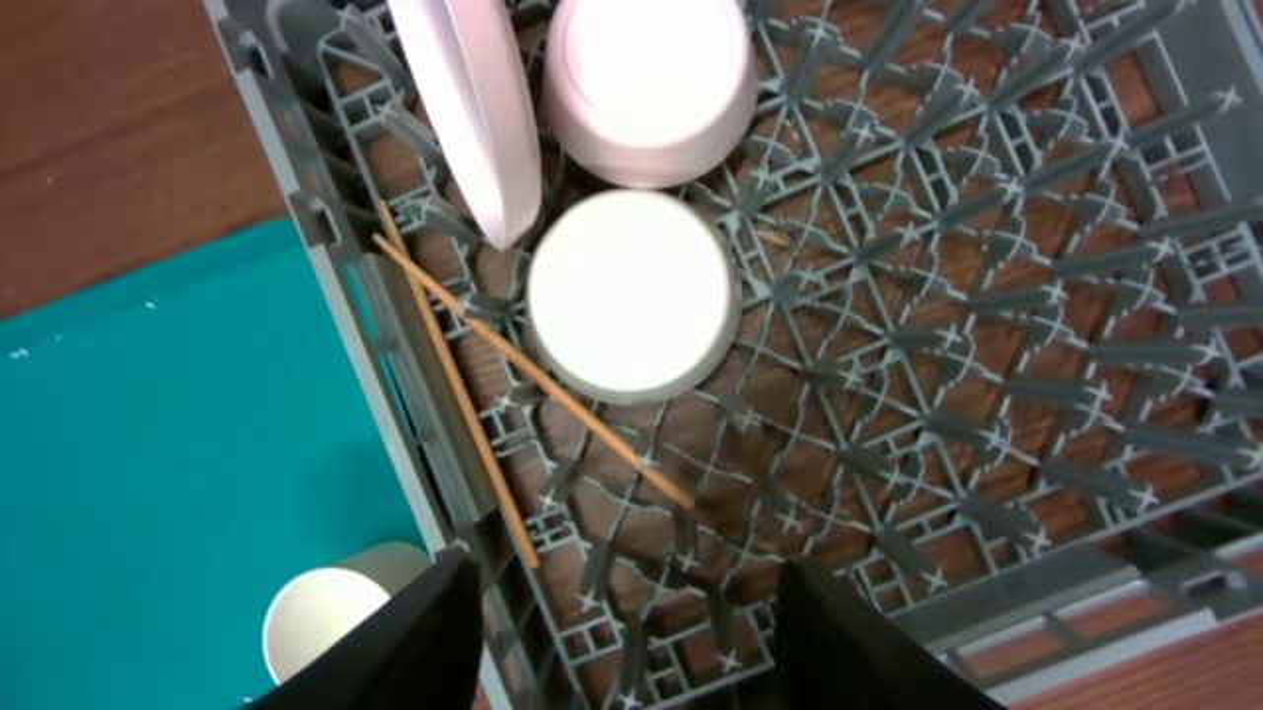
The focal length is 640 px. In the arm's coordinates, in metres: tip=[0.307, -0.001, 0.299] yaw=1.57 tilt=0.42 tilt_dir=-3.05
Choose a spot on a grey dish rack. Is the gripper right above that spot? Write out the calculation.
Grey dish rack: pixel (989, 373)
Spot straight below the gripper: (647, 403)
Error right in the picture ≈ 0.199 m
Error up in the picture ≈ 0.021 m
Picture right, in the arm's axes = (cos(yaw), sin(yaw)) = (cos(1.57), sin(1.57)) = (0.001, 1.000)
Picture up, in the arm's axes = (-sin(yaw), cos(yaw)) = (-1.000, 0.001)
Move = error right × picture right + error up × picture up = 0.199 × (0.001, 1.000) + 0.021 × (-1.000, 0.001) = (-0.021, 0.199) m
Target = tip + move = (0.307, -0.001) + (-0.021, 0.199) = (0.286, 0.198) m
Length of the move = √((-0.021)² + 0.199²) = 0.200 m
Lined up (within 0.02 m)? 0.200 ≥ 0.02, so no
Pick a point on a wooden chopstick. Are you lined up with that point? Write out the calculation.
Wooden chopstick: pixel (387, 217)
Spot straight below the gripper: (647, 403)
Error right in the picture ≈ -0.157 m
Error up in the picture ≈ 0.112 m
Picture right, in the arm's axes = (cos(yaw), sin(yaw)) = (cos(1.57), sin(1.57)) = (0.001, 1.000)
Picture up, in the arm's axes = (-sin(yaw), cos(yaw)) = (-1.000, 0.001)
Move = error right × picture right + error up × picture up = -0.157 × (0.001, 1.000) + 0.112 × (-1.000, 0.001) = (-0.112, -0.157) m
Target = tip + move = (0.307, -0.001) + (-0.112, -0.157) = (0.195, -0.158) m
Length of the move = √((-0.112)² + (-0.157)²) = 0.193 m
Lined up (within 0.02 m)? 0.193 ≥ 0.02, so no
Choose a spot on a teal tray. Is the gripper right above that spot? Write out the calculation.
Teal tray: pixel (200, 482)
Spot straight below the gripper: (647, 403)
Error right in the picture ≈ -0.293 m
Error up in the picture ≈ -0.057 m
Picture right, in the arm's axes = (cos(yaw), sin(yaw)) = (cos(1.57), sin(1.57)) = (0.001, 1.000)
Picture up, in the arm's axes = (-sin(yaw), cos(yaw)) = (-1.000, 0.001)
Move = error right × picture right + error up × picture up = -0.293 × (0.001, 1.000) + (-0.057) × (-1.000, 0.001) = (0.057, -0.293) m
Target = tip + move = (0.307, -0.001) + (0.057, -0.293) = (0.364, -0.294) m
Length of the move = √(0.057² + (-0.293)²) = 0.298 m
Lined up (within 0.02 m)? 0.298 ≥ 0.02, so no
